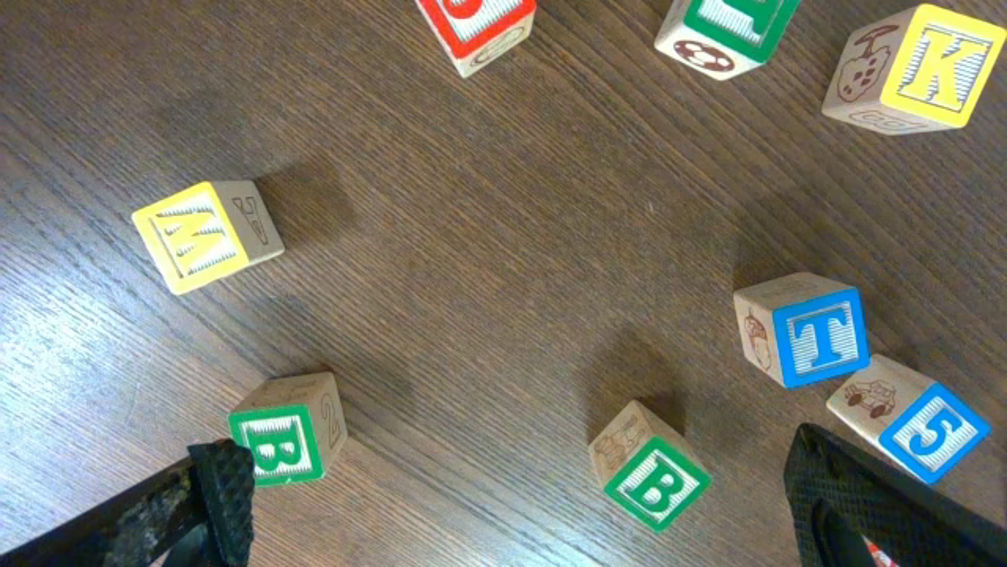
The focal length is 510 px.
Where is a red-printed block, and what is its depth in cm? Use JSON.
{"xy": [480, 25], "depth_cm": 15.5}
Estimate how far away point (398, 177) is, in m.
0.194
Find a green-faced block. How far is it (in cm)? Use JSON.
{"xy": [655, 479], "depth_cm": 18.6}
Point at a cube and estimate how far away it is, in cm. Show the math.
Pixel: (208, 230)
Opposite edges: (189, 189), (226, 274)
Apparent size = sqrt((226 - 189)^2 + (274 - 189)^2) = 93 px
Actual size: about 3.0 cm
Depth = focal length * actual size / apparent size = 510 * 3.0 / 93 = 16.5 cm
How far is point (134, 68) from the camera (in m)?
0.186
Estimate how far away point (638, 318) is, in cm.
20.6
